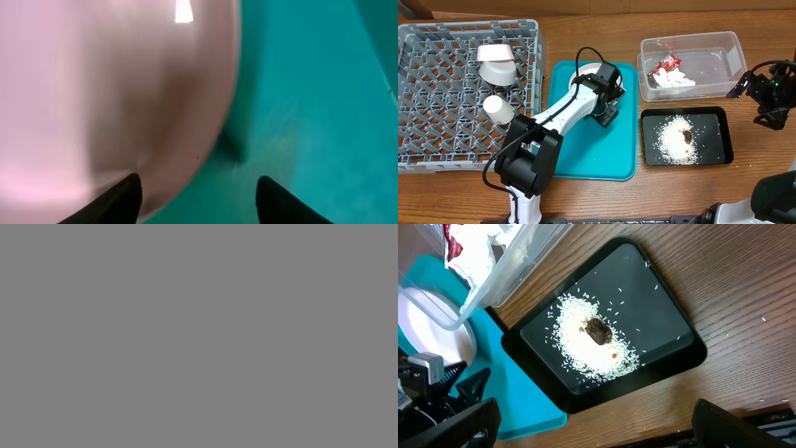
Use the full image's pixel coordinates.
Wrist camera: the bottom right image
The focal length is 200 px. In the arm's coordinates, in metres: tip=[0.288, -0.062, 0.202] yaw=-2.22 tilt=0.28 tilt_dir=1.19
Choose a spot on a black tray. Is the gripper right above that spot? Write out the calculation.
Black tray: at (671, 316)
Going straight down, the gripper lands at: (637, 290)
Error right in the image ≈ 0.050 m
Error up in the image ≈ -0.033 m
Image right, in the arm's axes = (cos(yaw), sin(yaw)) = (cos(-2.22), sin(-2.22)) = (-0.605, -0.797)
Image up, in the arm's axes = (-sin(yaw), cos(yaw)) = (0.797, -0.605)
Move = error right * image right + error up * image up = 0.050 * (-0.605, -0.797) + (-0.033) * (0.797, -0.605) = (-0.057, -0.020) m
New position = tip + move = (0.288, -0.062) + (-0.057, -0.020) = (0.231, -0.082) m
Distance to move = sqrt((-0.057)^2 + (-0.020)^2) = 0.060 m
Lined up (within 0.02 m)? 0.060 >= 0.02, so no
